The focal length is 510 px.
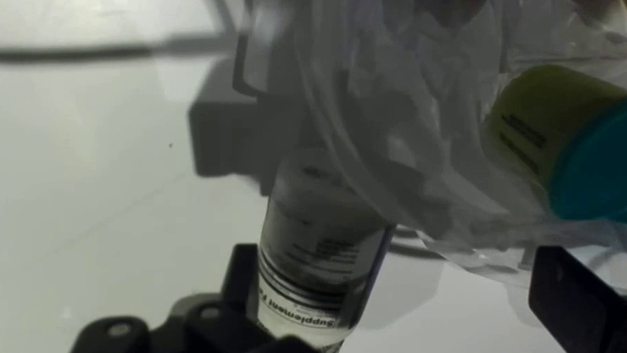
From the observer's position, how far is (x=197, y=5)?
0.552 feet

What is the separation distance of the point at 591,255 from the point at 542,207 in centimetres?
2.2

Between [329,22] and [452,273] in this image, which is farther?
[452,273]

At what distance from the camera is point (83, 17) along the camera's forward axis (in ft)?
0.53

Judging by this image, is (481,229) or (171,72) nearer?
(481,229)

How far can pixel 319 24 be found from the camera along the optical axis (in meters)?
0.17

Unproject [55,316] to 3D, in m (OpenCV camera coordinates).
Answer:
(-0.114, 0.062, 0.221)

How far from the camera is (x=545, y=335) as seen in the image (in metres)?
0.30

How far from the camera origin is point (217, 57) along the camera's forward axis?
0.18 meters

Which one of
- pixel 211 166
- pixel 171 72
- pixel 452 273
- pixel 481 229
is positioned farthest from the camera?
pixel 452 273

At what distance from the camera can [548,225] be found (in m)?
0.17

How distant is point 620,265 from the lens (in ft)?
0.57

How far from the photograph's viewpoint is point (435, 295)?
26.1 centimetres

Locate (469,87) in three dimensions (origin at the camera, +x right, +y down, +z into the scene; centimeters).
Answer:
(5.8, -3.3, 19.2)

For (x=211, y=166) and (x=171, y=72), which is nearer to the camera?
(x=171, y=72)

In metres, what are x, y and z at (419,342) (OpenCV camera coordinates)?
(0.058, 0.091, 0.279)

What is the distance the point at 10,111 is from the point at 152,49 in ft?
0.17

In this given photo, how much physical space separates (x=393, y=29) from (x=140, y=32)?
0.08 metres

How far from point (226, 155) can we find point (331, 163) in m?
0.05

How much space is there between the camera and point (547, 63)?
198 mm

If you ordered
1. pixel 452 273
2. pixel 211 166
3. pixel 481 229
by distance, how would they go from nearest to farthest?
pixel 481 229, pixel 211 166, pixel 452 273

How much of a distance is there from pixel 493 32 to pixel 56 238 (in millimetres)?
185
